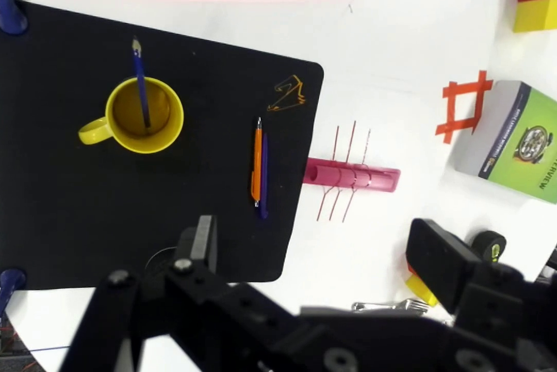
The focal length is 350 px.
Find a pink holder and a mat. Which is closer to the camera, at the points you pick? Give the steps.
Pink holder: at (356, 175), depth ~ 58.1 cm
Mat: at (98, 206), depth ~ 49.2 cm
Comparison: 49.2 < 58.1
Closer: mat
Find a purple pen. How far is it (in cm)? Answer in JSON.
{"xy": [264, 181], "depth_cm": 54.8}
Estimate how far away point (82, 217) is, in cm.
49.0
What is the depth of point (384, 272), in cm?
70.1
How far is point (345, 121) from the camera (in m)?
0.57
